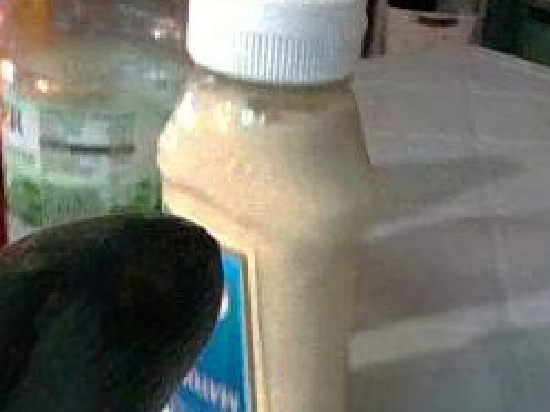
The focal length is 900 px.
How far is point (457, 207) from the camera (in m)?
0.43
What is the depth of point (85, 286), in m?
0.08
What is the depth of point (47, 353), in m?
0.07
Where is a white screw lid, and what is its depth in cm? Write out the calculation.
Location: (269, 21)
Endpoints: (190, 14), (365, 28)
Apparent size = √((365 − 190)² + (28 − 14)²) = 176 px
Physical size ≈ 3.7 cm
Distance = focal length × physical size / apparent size = 900 × 3.7 / 176 = 18.9 cm
